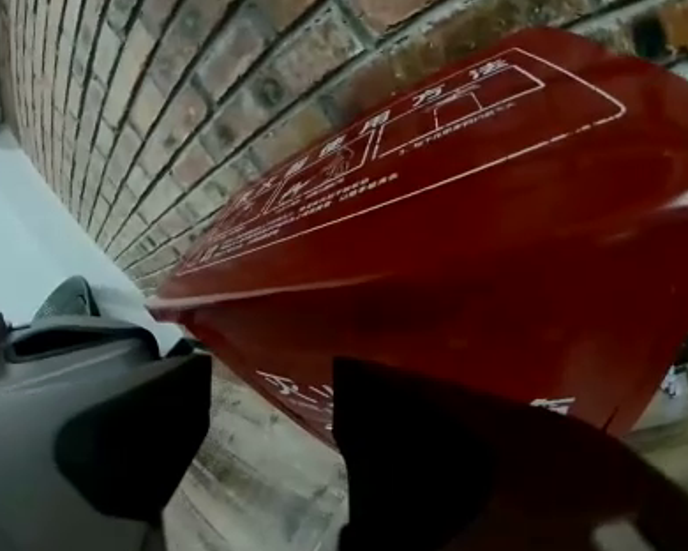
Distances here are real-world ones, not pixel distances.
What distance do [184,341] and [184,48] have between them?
4.318 feet

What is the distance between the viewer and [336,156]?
0.16 meters

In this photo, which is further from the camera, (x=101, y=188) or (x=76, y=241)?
(x=76, y=241)

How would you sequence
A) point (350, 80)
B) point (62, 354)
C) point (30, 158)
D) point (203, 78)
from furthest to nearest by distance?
1. point (30, 158)
2. point (203, 78)
3. point (350, 80)
4. point (62, 354)

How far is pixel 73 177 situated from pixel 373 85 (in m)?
0.92

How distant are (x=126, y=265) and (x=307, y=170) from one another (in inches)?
41.88

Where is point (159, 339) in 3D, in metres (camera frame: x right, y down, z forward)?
(-0.870, 0.346, 1.082)

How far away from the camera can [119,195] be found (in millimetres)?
480

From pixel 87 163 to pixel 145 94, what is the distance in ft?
1.31

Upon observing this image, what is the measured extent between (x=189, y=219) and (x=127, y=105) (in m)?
0.24

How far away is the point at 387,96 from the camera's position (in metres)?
0.21

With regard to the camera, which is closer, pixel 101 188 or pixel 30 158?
pixel 101 188

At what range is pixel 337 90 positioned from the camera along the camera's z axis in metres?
0.22

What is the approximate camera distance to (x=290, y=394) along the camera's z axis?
0.767ft

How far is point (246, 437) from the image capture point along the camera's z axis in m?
0.70

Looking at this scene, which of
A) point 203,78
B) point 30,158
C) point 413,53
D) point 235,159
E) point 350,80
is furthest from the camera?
point 30,158

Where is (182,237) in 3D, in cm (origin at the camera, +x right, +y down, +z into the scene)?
(-35.4, -7.8, 50.7)

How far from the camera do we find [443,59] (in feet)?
0.58

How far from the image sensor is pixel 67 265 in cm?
75.0

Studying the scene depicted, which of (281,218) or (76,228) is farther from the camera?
(76,228)

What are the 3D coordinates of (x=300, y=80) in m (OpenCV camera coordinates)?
(-0.034, -0.191, 0.216)

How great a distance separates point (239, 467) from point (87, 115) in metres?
0.95

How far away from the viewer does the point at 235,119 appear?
0.869ft
